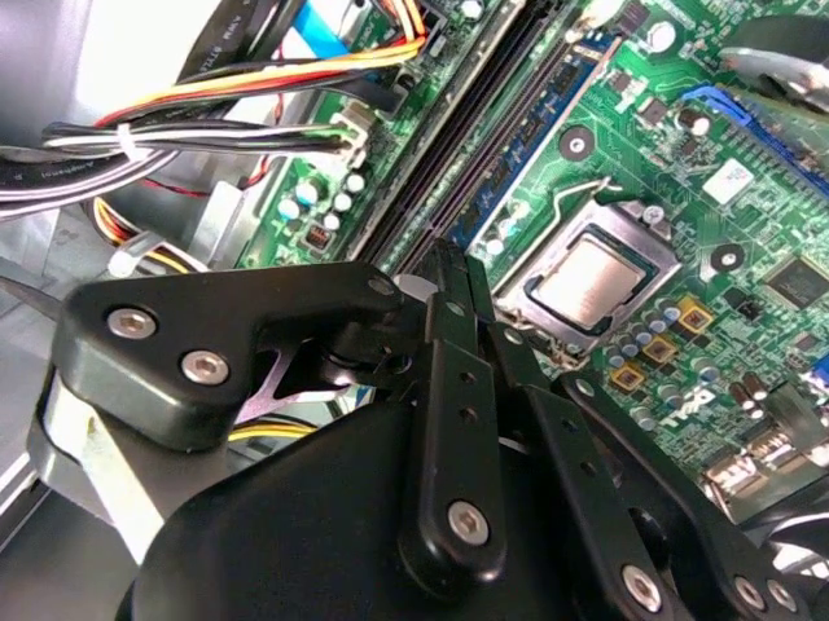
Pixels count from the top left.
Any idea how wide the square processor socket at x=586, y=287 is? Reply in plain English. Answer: Probably around 3.3 cm.
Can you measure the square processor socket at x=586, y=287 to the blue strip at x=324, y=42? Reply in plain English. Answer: That's roughly 12.7 cm.
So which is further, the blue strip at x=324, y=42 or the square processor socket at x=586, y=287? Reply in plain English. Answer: the square processor socket
